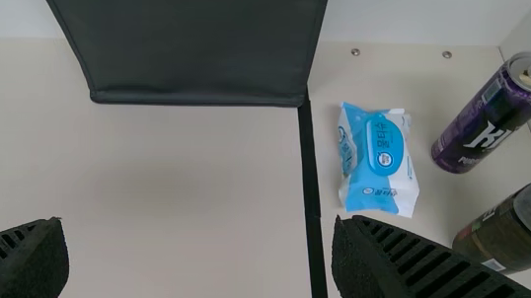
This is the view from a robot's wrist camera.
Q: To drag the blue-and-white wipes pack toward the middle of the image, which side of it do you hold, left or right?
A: left
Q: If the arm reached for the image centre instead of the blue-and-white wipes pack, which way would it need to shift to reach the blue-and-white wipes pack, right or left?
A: right
